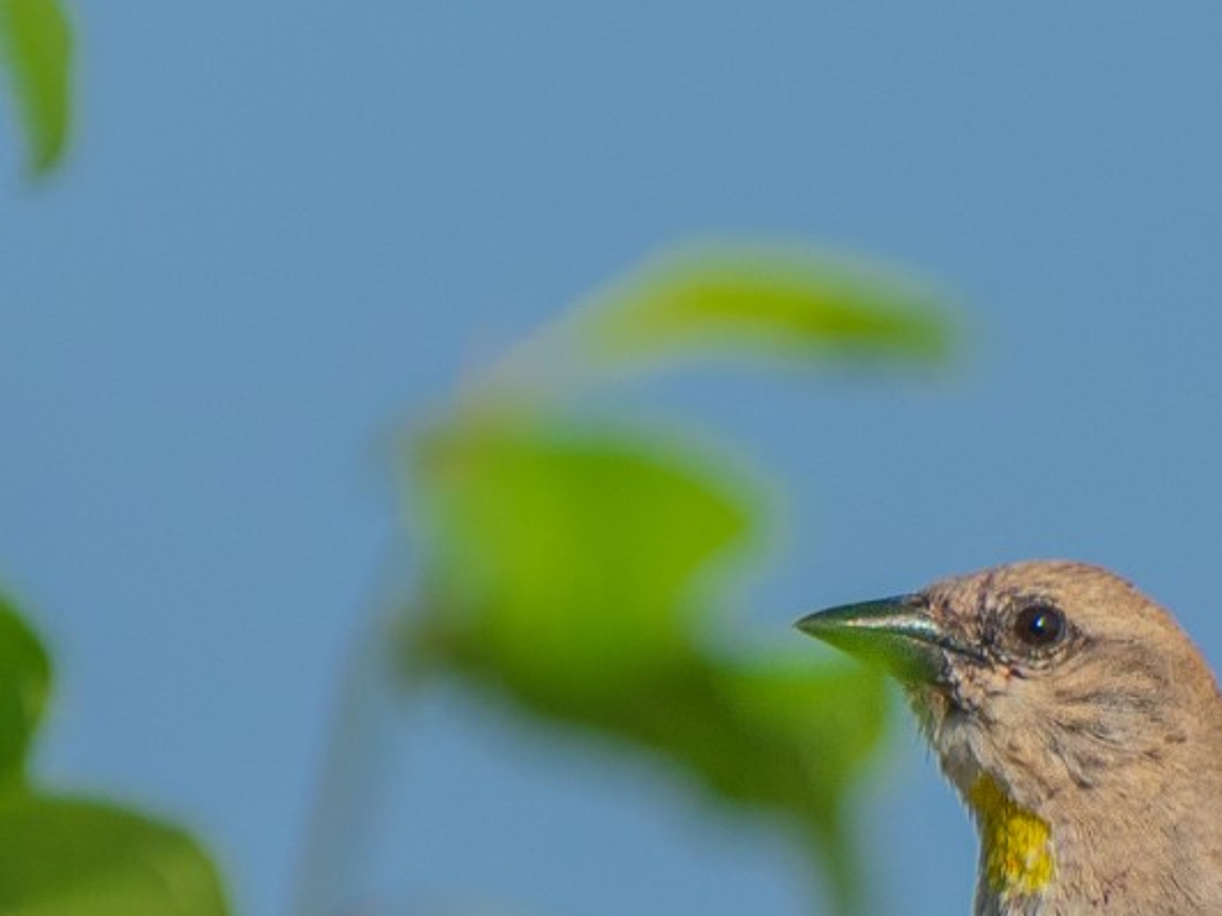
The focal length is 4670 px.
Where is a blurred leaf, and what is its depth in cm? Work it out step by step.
Position in the image: (631, 620)
Edges: (419, 447), (859, 861)
Apparent span = √((859 - 419)² + (861 - 447)²) = 604 px
Real span ≈ 4.5 cm
Distance from the camera = focal length × real span / apparent span = 4670 × 4.5 / 604 = 34.8 cm
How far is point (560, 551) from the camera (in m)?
0.346
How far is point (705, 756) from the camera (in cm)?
35.2
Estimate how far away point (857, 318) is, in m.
0.349
